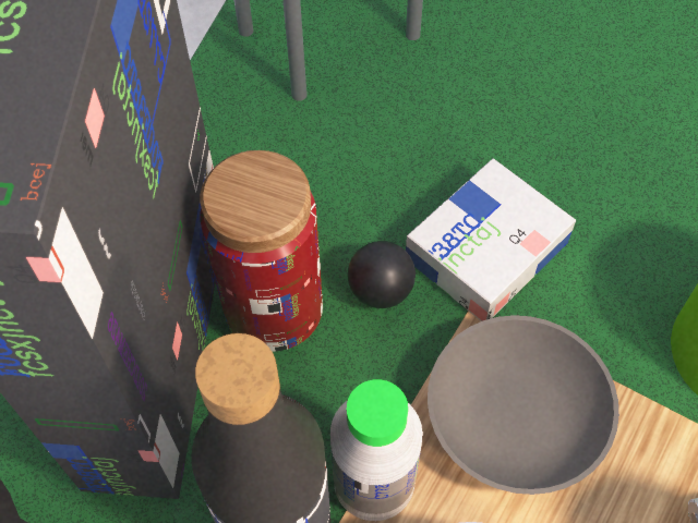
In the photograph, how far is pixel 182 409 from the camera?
1.888 feet

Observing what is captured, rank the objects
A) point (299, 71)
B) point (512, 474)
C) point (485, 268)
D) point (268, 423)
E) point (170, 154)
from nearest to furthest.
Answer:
point (268, 423) → point (170, 154) → point (512, 474) → point (485, 268) → point (299, 71)

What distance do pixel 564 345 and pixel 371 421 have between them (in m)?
0.172

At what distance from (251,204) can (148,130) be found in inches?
3.19

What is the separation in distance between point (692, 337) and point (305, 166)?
0.279 metres

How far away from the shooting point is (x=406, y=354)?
0.627 m

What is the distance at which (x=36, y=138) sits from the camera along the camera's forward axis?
34.3 cm

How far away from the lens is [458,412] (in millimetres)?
599

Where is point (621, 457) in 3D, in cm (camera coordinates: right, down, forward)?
(16.1, 11.6, 59.2)

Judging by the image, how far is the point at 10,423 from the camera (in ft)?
1.992

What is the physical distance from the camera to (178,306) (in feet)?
1.790

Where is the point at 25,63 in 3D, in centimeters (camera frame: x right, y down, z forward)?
(-11.6, -7.1, 35.9)

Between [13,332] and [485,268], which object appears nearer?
[13,332]

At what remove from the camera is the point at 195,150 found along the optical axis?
56.4cm

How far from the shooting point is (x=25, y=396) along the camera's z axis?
1.492 feet

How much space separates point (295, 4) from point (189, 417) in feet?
0.884
